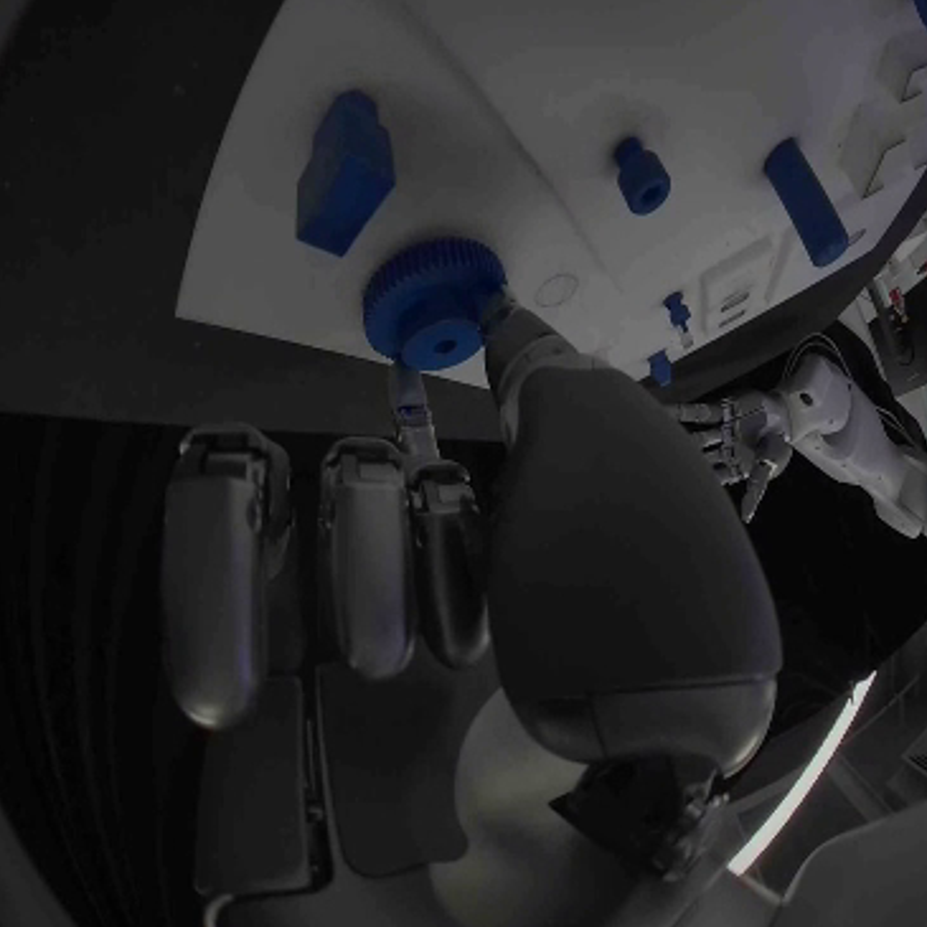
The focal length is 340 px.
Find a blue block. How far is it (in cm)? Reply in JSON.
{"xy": [349, 168], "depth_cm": 5.5}
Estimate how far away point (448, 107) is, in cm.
7.3
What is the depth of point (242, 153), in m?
0.063
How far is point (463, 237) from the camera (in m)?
0.116
